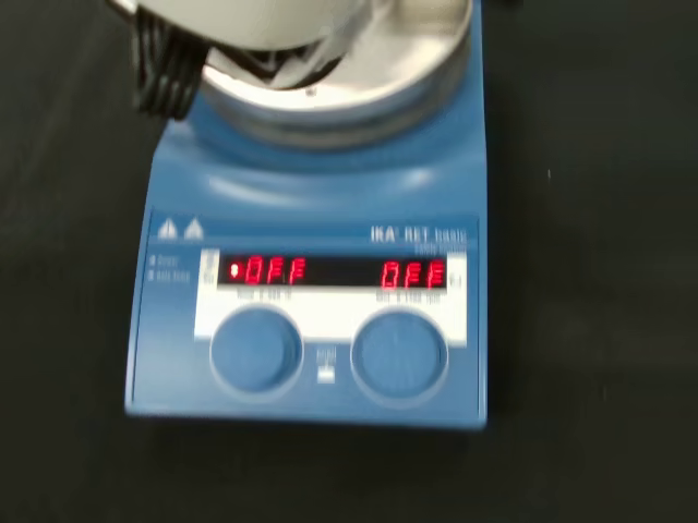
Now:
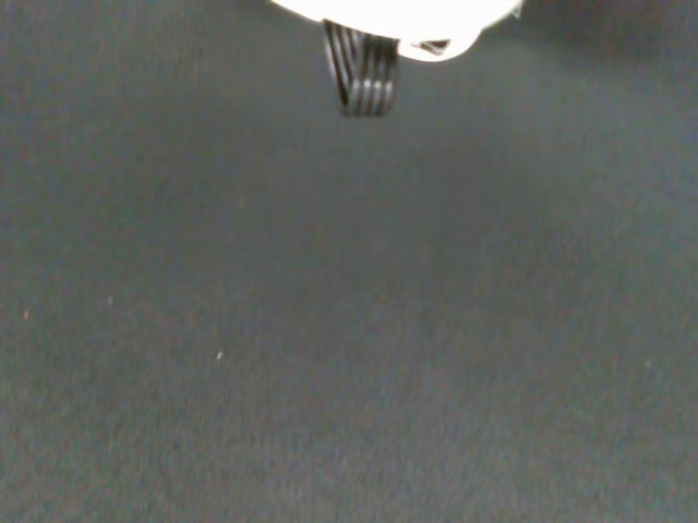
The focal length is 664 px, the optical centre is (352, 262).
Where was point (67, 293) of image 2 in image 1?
out of view
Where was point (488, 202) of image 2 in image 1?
out of view
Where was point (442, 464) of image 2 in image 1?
out of view
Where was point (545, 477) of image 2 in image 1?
out of view
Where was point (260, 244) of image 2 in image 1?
out of view
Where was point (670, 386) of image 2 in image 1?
out of view
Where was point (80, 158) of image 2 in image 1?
out of view
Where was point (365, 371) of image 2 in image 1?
out of view
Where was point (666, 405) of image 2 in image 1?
out of view
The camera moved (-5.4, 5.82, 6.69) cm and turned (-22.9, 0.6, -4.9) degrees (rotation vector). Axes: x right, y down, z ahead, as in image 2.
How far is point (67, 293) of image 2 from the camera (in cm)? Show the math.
In image 1: out of view, so can't triangulate
Depth by eye ≈ 24.0 cm
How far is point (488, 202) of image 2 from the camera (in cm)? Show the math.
In image 1: out of view, so can't triangulate
Depth by eye ≈ 24.2 cm
